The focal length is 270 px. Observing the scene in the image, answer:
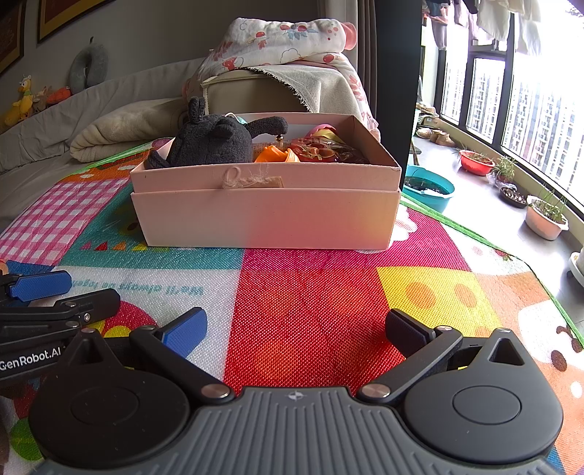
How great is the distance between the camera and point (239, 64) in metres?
0.423

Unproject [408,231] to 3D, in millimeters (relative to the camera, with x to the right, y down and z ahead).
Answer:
(102, -14, 232)

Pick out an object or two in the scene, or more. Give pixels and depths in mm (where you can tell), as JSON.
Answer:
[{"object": "pale pink box", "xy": [266, 216], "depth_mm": 188}, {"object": "dark grey plush toy", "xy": [215, 141], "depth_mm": 184}, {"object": "teal basin", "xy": [430, 188]}, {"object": "orange toy", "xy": [273, 154], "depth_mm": 211}, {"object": "colourful play mat", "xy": [310, 292], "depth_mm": 172}]

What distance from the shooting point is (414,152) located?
1.459m

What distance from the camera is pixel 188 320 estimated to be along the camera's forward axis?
0.108 metres

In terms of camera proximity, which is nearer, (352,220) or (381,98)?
(352,220)

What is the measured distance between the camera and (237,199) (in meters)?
0.180

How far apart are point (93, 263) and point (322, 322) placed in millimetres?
197

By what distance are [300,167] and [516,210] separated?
76.25 inches

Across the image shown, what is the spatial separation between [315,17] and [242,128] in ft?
3.437

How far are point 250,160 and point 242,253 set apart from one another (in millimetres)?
75

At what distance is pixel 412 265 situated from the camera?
19.5cm

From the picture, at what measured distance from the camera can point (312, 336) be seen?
0.478 feet

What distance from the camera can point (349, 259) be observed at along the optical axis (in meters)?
0.198

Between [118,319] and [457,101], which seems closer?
[118,319]

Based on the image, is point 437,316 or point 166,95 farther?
point 166,95

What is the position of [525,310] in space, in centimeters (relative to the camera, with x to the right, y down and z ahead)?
(19.9, 5.5, 16.8)

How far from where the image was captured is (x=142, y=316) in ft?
0.497
